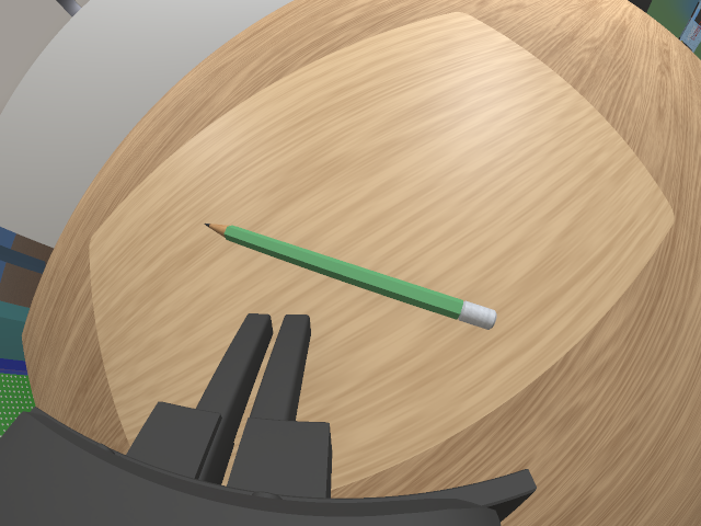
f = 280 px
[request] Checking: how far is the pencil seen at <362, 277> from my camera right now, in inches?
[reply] It's 4.4 inches away.
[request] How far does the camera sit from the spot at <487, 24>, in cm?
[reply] The depth is 15.3 centimetres.
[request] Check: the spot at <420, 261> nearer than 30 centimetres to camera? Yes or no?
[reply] yes
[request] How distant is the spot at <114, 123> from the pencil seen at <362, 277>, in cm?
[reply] I'd say 54.2 centimetres.
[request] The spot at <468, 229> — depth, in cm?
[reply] It's roughly 11.6 centimetres from the lens.
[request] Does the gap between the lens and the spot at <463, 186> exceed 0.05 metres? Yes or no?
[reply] yes
